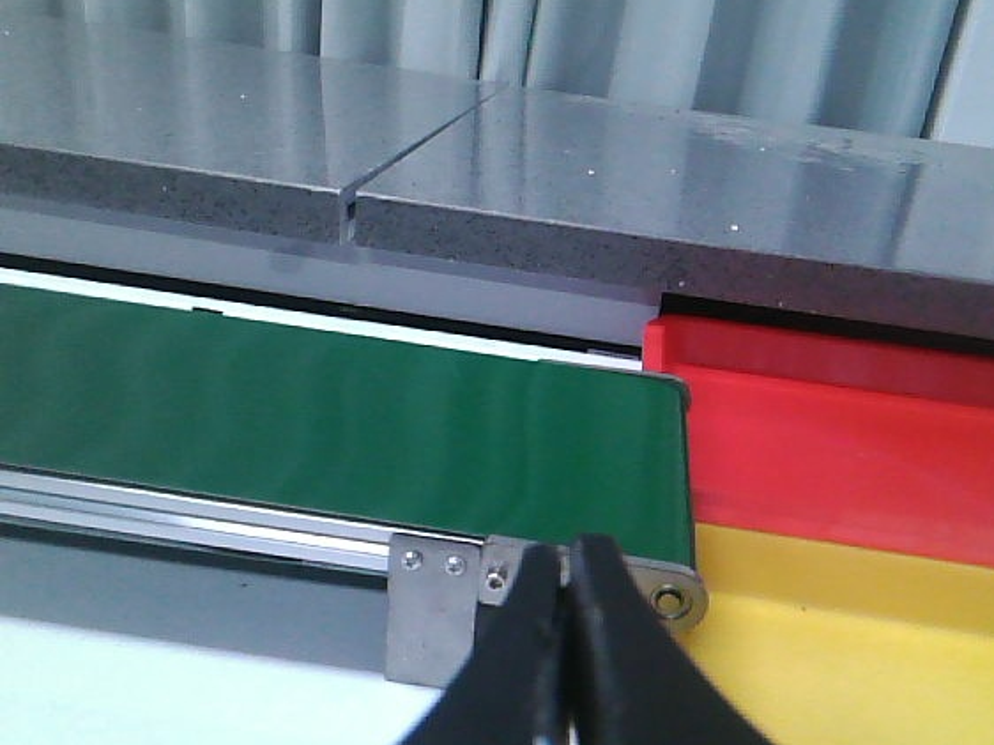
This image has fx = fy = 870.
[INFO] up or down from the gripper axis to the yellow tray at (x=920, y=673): down
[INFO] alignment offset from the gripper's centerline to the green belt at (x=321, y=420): 10.6 cm left / 7.8 cm down
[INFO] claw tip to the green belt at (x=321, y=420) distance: 27.3 cm
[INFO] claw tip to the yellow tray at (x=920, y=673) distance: 30.7 cm
